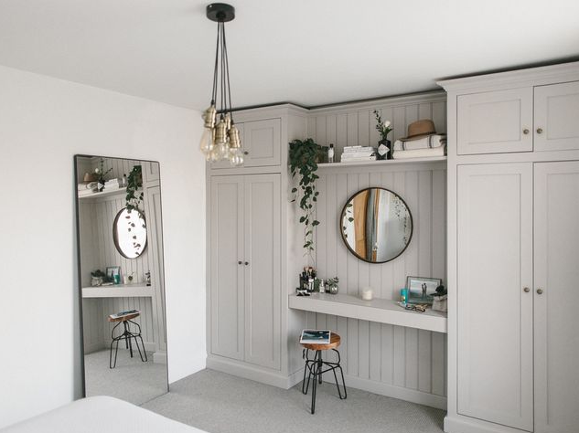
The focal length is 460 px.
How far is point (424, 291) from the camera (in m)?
3.668
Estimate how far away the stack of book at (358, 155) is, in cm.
371.3
